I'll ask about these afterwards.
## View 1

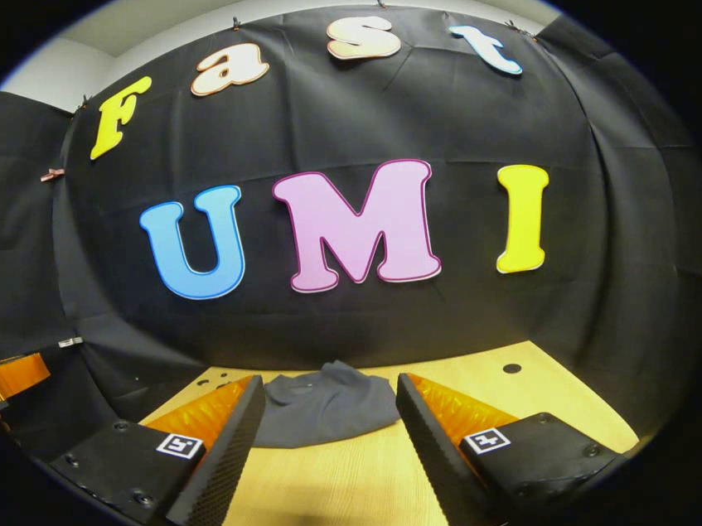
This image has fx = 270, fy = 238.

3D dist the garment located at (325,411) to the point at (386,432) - 170 millimetres
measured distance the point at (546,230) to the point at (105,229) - 1285 millimetres
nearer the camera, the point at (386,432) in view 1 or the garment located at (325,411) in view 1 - the point at (386,432) in view 1
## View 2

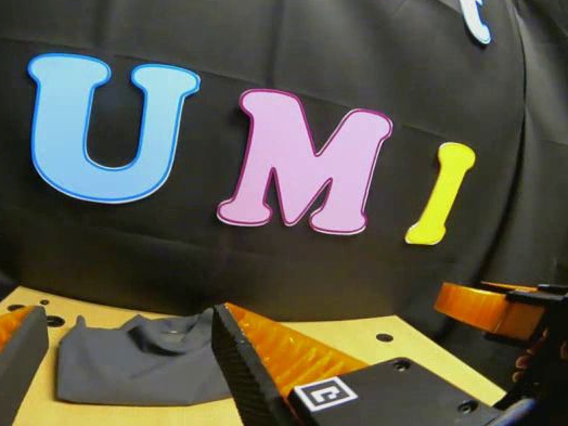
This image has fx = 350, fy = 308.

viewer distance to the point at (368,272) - 854 millimetres
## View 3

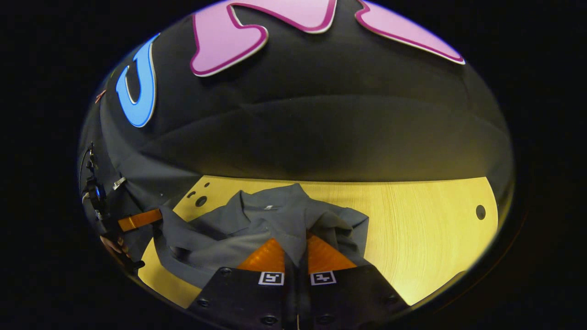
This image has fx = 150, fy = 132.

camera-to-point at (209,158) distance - 351 millimetres
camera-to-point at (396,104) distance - 133 millimetres
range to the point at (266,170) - 354 millimetres
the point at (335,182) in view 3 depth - 346 millimetres
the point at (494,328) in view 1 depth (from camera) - 666 millimetres
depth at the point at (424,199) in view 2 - 828 millimetres
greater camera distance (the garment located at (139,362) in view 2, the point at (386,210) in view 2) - the point at (386,210) in view 2
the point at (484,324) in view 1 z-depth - 662 millimetres
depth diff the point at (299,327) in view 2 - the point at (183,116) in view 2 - 268 millimetres
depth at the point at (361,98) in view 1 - 502 millimetres
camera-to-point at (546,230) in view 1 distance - 561 millimetres
